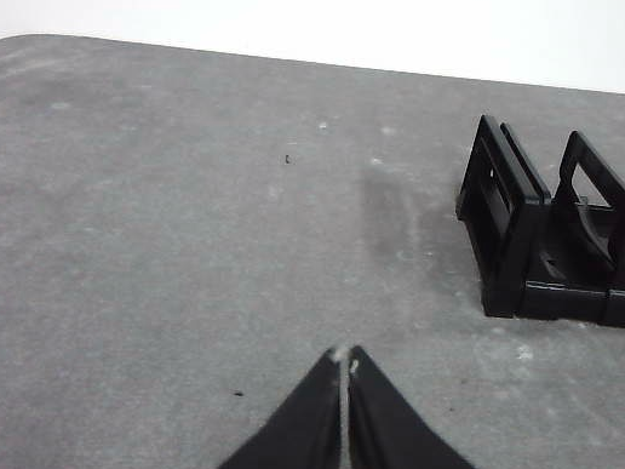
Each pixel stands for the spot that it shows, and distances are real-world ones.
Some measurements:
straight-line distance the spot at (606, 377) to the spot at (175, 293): 23.6 cm
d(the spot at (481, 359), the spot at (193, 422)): 14.8 cm
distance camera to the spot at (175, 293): 31.3 cm
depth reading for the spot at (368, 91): 63.0 cm
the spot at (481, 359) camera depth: 28.6 cm
